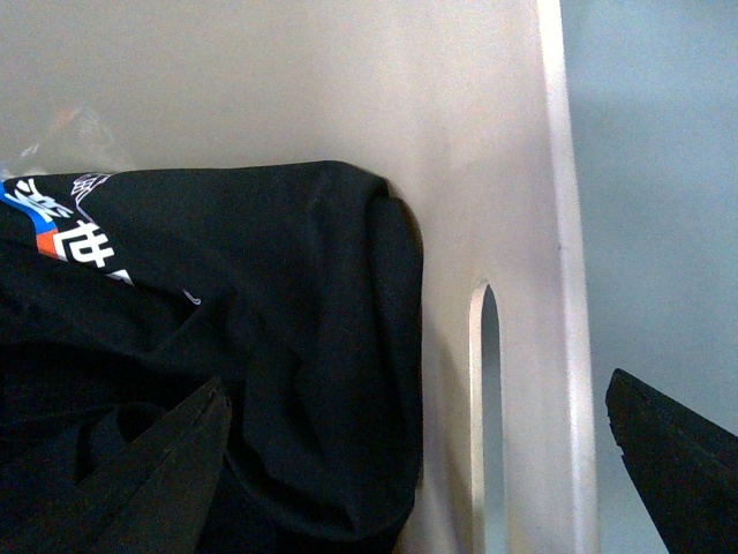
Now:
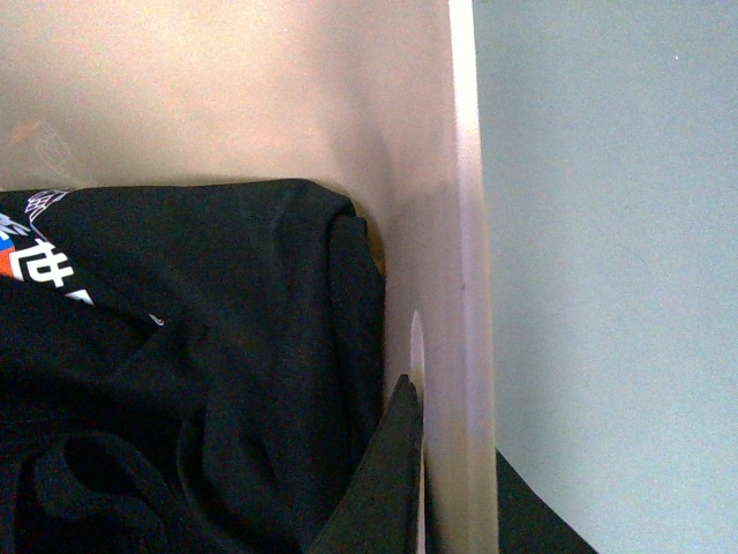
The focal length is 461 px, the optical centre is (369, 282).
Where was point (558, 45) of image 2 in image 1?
out of view
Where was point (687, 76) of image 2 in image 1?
out of view
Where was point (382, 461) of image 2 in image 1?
on the gripper
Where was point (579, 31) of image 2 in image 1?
out of view
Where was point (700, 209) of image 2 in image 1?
out of view
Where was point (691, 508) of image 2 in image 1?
out of view
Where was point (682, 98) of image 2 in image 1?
out of view
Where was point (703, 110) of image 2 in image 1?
out of view
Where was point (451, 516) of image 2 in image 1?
on the gripper
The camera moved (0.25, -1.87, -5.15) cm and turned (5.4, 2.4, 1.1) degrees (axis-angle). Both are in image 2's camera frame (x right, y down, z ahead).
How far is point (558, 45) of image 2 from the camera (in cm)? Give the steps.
Same point in image 1: out of view, so can't triangulate
Depth by eye ≈ 40.0 cm
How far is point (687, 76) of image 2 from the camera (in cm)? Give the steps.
Same point in image 1: out of view, so can't triangulate
Depth by eye ≈ 39.6 cm
